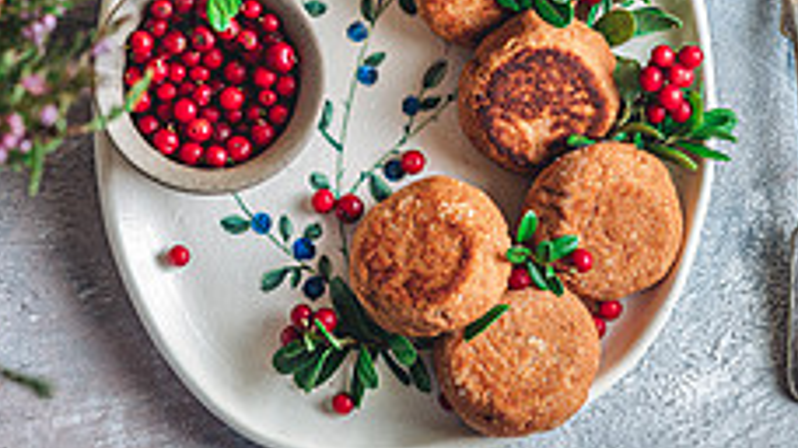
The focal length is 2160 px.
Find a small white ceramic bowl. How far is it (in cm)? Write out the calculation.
Location: (173, 166)
Opposite edges: (96, 85), (320, 103)
Apparent span = sqrt((320 - 96)^2 + (103 - 85)^2) = 225 px
True span: about 6.6 cm
Depth = focal length * true span / apparent span = 2160 * 6.6 / 225 = 63.4 cm
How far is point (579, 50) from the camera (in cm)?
64.5
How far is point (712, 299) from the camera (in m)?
0.687
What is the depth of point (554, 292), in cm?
63.7
